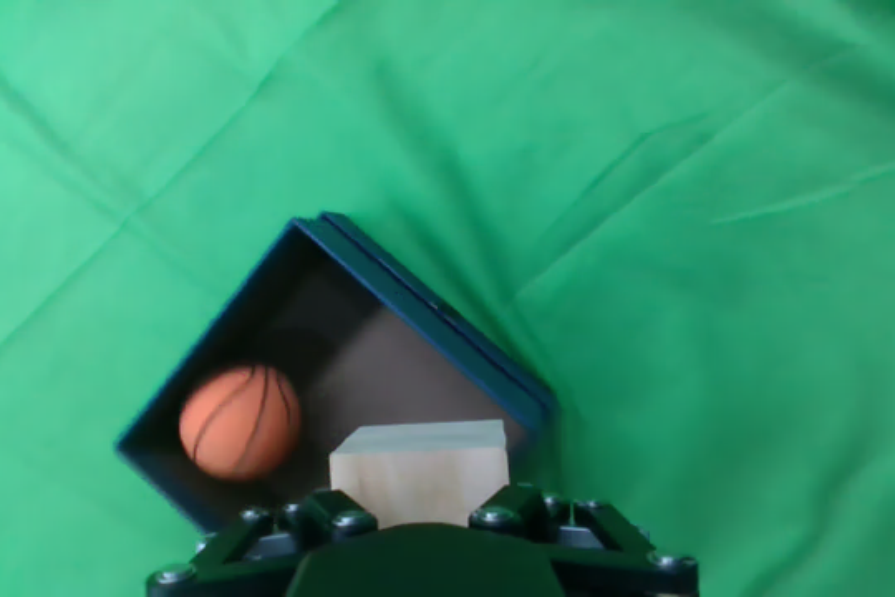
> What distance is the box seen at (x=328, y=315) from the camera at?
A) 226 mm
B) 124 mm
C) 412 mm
C
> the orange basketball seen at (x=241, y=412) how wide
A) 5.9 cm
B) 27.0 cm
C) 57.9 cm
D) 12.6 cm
A
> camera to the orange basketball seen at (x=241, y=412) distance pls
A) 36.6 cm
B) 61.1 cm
A
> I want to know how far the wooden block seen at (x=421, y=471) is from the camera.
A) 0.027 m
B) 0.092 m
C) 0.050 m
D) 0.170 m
D
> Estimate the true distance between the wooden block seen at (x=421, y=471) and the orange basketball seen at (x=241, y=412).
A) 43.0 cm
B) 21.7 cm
B
